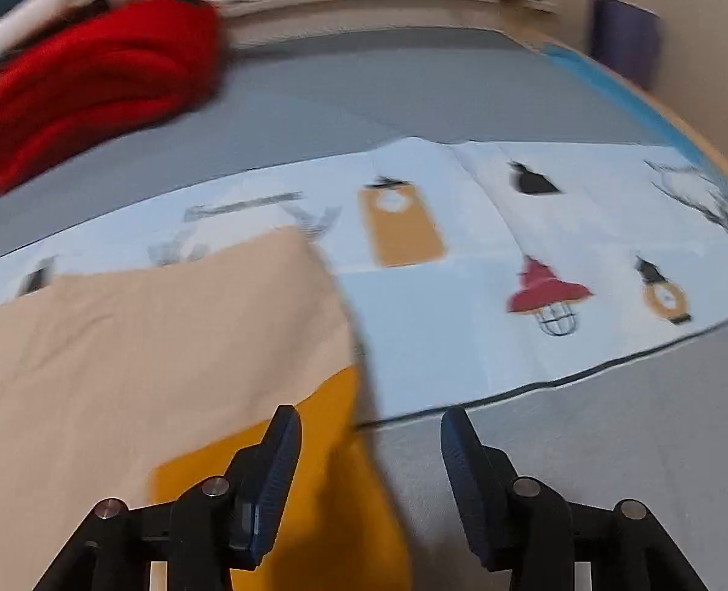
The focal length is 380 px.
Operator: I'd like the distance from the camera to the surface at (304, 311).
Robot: 24.6 cm
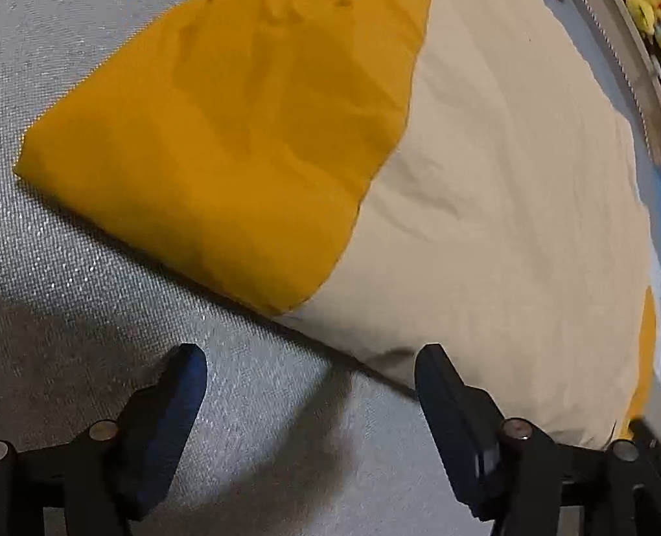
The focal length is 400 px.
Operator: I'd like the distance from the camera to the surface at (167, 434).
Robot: 7.9 cm
